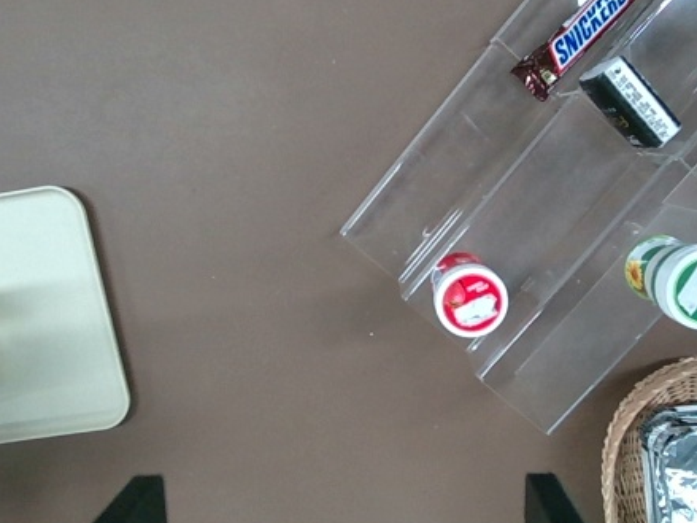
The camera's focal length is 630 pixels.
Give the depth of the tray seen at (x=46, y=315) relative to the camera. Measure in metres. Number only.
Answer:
0.659
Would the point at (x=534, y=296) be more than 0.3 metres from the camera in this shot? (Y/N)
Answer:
Y
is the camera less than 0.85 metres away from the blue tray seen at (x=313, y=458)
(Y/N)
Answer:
No blue tray in this image
